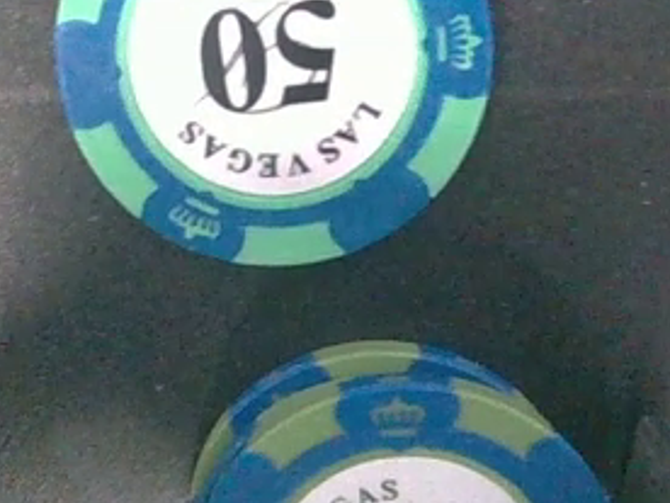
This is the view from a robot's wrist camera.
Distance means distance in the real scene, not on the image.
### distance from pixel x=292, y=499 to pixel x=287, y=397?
Around 0.9 cm.

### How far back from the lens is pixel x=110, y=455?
Around 10.1 cm.

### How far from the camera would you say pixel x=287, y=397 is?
Around 9.4 cm.

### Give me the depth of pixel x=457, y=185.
Around 9.2 cm.

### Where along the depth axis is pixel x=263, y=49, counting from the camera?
Around 8.5 cm.

